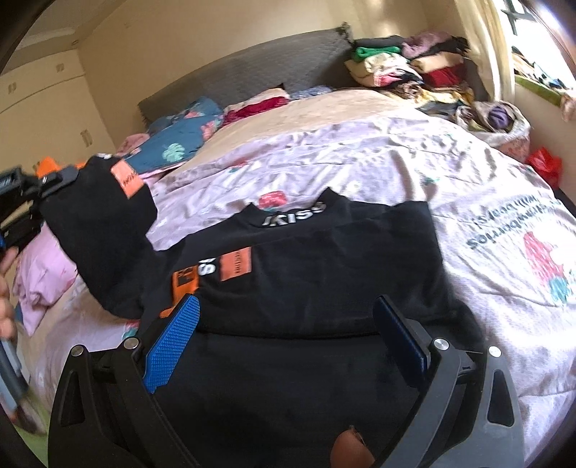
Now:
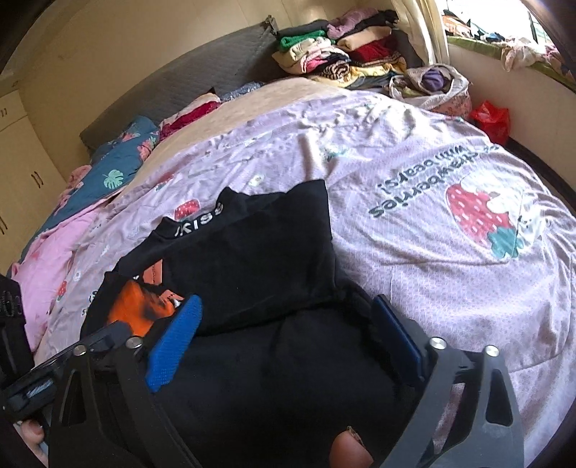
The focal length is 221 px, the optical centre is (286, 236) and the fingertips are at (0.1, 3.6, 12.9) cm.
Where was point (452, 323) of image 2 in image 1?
[525, 347]
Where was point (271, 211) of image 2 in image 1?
[381, 222]
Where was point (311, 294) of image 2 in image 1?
[431, 310]
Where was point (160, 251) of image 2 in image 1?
[246, 238]
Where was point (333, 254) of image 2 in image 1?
[446, 276]
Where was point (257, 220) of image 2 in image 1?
[366, 228]
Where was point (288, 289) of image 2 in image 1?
[407, 302]
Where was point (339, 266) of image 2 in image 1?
[451, 287]
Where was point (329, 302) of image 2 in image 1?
[442, 319]
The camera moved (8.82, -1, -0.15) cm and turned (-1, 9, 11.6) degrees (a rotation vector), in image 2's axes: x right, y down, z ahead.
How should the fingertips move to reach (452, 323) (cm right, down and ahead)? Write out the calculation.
Same point in image 1: (525, 347)
Lens distortion: too large to triangulate
Depth by eye ≈ 11.8 cm
Right of the camera ≈ 12.2 cm
Down from the camera ≈ 6.3 cm
Offset = (right, down, depth) - fingertips = (12.2, 6.3, 11.8) - (0.1, 3.6, 12.9) = (12.1, 2.7, -1.1) cm
Is that point where the fingertips would close? no
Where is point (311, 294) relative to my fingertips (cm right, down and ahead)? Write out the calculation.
Same point in image 1: (431, 310)
Lens distortion: too large to triangulate
Depth by eye ≈ 17.4 cm
Right of the camera ≈ 2.1 cm
Down from the camera ≈ 4.7 cm
Offset = (right, down, depth) - fingertips = (2.1, 4.7, 17.4) - (0.1, 3.6, 12.9) = (2.0, 1.1, 4.5) cm
Is that point where the fingertips would close? no
